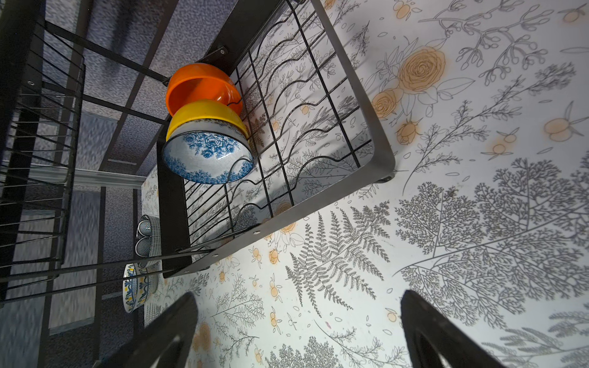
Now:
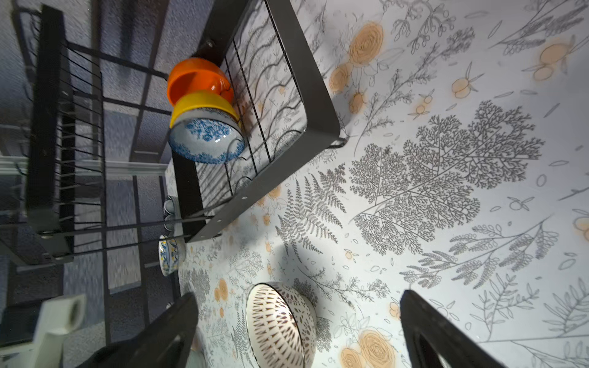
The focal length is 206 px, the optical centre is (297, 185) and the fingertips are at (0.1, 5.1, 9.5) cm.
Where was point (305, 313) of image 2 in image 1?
out of view
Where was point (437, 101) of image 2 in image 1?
[524, 142]
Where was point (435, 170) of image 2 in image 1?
[523, 224]
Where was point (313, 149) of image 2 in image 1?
[360, 184]
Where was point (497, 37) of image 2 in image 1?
out of view
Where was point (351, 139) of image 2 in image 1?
[398, 174]
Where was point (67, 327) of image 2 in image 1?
out of view
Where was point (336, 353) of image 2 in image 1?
out of view
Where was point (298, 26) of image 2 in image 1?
[338, 41]
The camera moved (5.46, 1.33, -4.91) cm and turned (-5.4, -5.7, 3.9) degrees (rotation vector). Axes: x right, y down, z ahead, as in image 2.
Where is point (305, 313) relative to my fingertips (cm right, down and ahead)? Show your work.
Same point in image 1: out of view, so can't triangulate
Depth by eye ≈ 24.6 cm
Right of the camera ≈ 1.0 cm
Down from the camera ≈ 14.2 cm
Offset = (right, down, depth) − fingertips = (1.0, 14.2, 24.6) − (0.1, 5.1, 9.5) = (0.9, 9.1, 15.1) cm
Between the fingers? no
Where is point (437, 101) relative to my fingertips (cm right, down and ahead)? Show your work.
Same point in image 1: (524, 142)
Lens distortion: small
With the camera's turn undone = (524, 142) rotated by (5.4, 5.7, -3.9) degrees = (579, 95)
Parallax in x = 579 − 437 = 142 px
Pixels from centre = 579 − 297 = 282 px
Depth = (focal length × move right − pixels from centre × move ahead) ÷ parallax = (206 × 5.46 − 282 × (-4.91)) ÷ 142 = (1124.76 − (-1384.62)) ÷ 142 = 2509.38 ÷ 142 = 17.7 cm
Right of the camera ≈ 12.1 cm
Down from the camera ≈ -6.7 cm
Offset = (right, down, depth) − fingertips = (12.1, -6.7, 17.7) − (0.1, 5.1, 9.5) = (12.0, -11.8, 8.2) cm
Between the fingers? no
